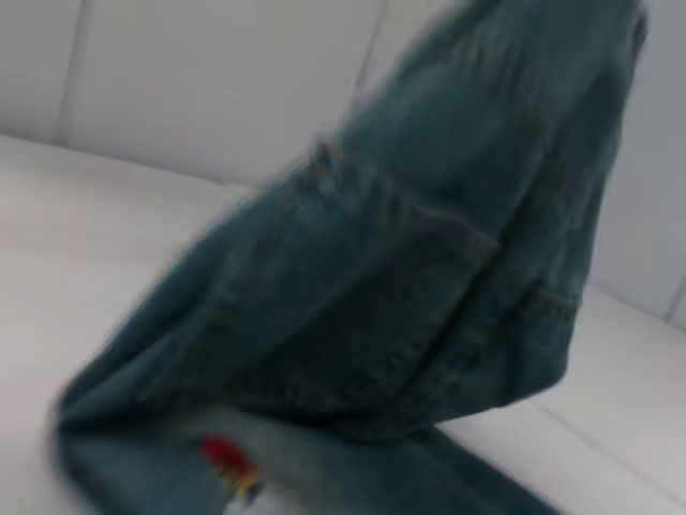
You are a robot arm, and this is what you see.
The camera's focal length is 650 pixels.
> Can you estimate how far pixel column 232, row 167 is from pixel column 12, row 123, in meters? Number only.
0.269
> Need the camera-distance difference: pixel column 232, row 167 minus pixel column 488, row 414. Give it in meters. Number only.
0.453
> Please tell me the depth of pixel column 655, row 343 as seen from the camera. Give it in meters. Number only.
0.839
> Give me the depth of pixel column 113, row 314. Give it in meters. Number only.
0.391
